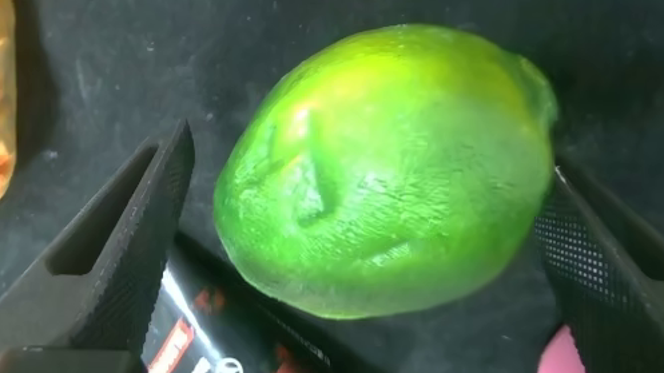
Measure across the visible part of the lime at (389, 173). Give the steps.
True size ≈ 6.0 cm
Endpoints: (259, 108), (523, 240)
Size in pixels = √((523 − 259)² + (240 − 108)²) = 295 px
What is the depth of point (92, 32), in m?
0.127
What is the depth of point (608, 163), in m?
0.130
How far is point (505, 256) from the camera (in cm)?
8.5
